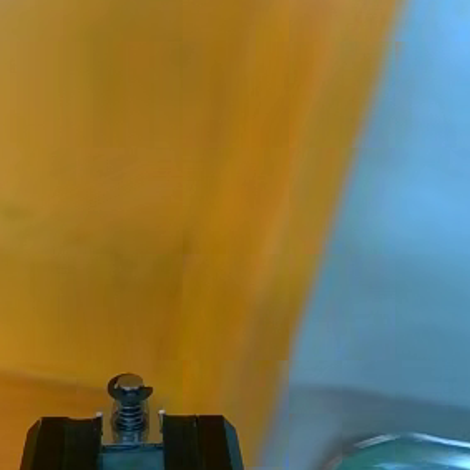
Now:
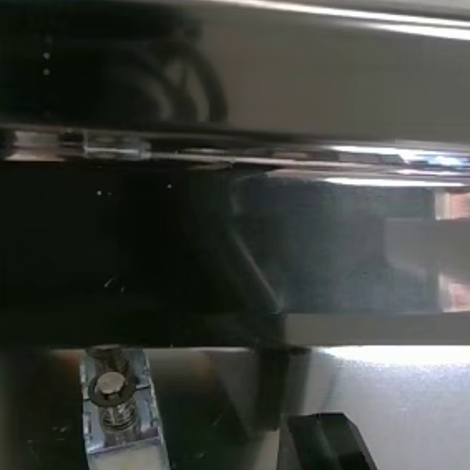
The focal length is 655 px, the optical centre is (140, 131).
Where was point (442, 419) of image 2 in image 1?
out of view
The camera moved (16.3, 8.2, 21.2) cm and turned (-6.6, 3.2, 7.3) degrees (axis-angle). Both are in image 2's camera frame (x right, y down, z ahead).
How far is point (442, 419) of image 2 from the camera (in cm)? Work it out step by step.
Match in image 1: out of view, so can't triangulate
Depth by eye ≈ 11.5 cm
